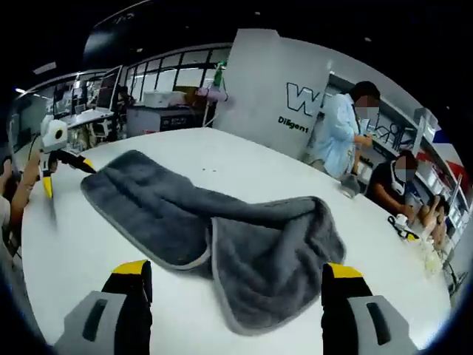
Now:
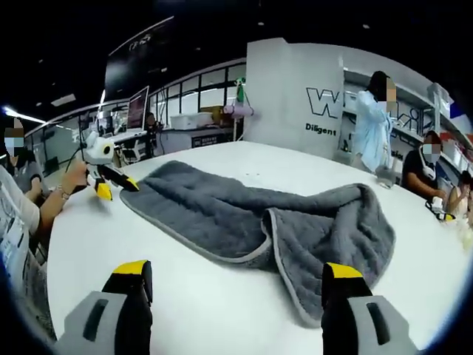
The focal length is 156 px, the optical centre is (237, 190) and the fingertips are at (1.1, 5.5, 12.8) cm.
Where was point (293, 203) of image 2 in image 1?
[239, 211]
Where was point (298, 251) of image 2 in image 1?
[236, 264]
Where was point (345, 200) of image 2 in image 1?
[297, 212]
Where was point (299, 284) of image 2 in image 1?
[233, 296]
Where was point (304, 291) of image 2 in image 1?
[236, 303]
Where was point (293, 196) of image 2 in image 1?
[241, 203]
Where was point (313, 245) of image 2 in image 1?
[254, 258]
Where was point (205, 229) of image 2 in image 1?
[152, 231]
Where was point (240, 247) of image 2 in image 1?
[184, 253]
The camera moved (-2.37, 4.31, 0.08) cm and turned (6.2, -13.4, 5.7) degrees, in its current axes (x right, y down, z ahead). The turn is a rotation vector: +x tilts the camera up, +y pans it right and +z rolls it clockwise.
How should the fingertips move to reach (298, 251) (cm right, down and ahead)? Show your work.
In image 1: (236, 264)
Lens distortion: noticeable, but triangulation still works here
With the camera's turn undone = (236, 264) rotated by (-6.2, 13.4, -5.7) degrees = (283, 287)
Disparity in y = 287 - 251 = 36 px
Pixels from centre = 287 - 190 = 97 px
Depth = (focal length * move down - pixels from centre * move ahead) / disparity = (156 * 4.31 - 97 * 0.08) / 36 = (672.36 - 7.76) / 36 = 664.6 / 36 = 18.5 cm
Right of the camera: about 8.0 cm
Down from the camera: about 8.1 cm
From the fingertips = (right, down, depth) - fingertips = (8.0, 8.1, 18.5) - (1.1, 5.5, 12.8) = (6.9, 2.6, 5.7) cm
Between the fingers? no
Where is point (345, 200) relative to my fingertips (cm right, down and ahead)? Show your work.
In image 1: (297, 212)
Lens distortion: noticeable, but triangulation still works here
With the camera's turn undone = (297, 212) rotated by (-6.2, 13.4, -5.7) degrees = (349, 225)
Disparity in y = 225 - 200 = 25 px
Pixels from centre = 225 - 190 = 35 px
Depth = (focal length * move down - pixels from centre * move ahead) / disparity = (156 * 4.31 - 35 * 0.08) / 25 = (672.36 - 2.8) / 25 = 669.56 / 25 = 26.8 cm
Right of the camera: about 22.5 cm
Down from the camera: about 2.0 cm
From the fingertips = (right, down, depth) - fingertips = (22.5, 2.0, 26.8) - (1.1, 5.5, 12.8) = (21.4, -3.5, 14.0) cm
Between the fingers? no
